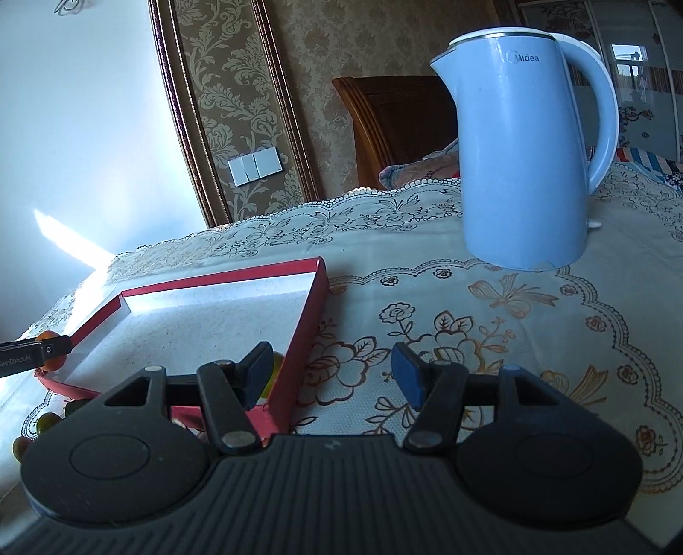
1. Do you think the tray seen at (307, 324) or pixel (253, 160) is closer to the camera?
tray seen at (307, 324)
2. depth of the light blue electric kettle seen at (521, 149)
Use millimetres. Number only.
232
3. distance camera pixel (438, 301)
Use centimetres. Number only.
26.0
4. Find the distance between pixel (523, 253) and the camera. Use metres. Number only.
0.264
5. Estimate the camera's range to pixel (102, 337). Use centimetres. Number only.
34.4
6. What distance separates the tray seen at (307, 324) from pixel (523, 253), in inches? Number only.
8.3
